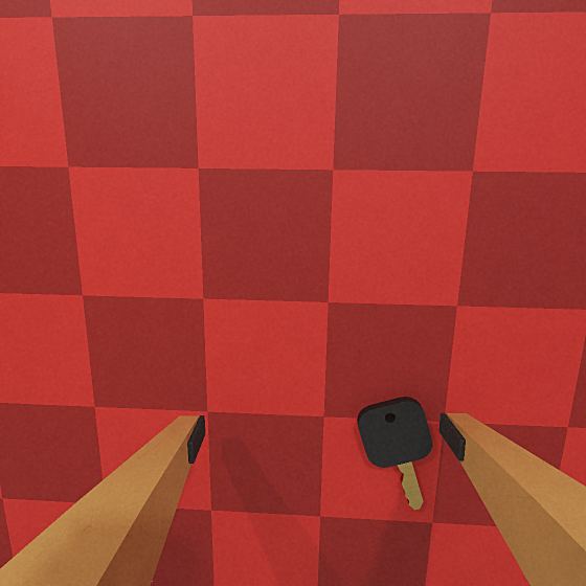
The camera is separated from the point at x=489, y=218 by 0.128 m.
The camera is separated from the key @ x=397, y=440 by 0.144 m.
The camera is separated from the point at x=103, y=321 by 0.144 m.
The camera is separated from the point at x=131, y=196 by 0.133 m.
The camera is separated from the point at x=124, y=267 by 0.139 m.
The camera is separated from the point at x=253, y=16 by 0.118 m.
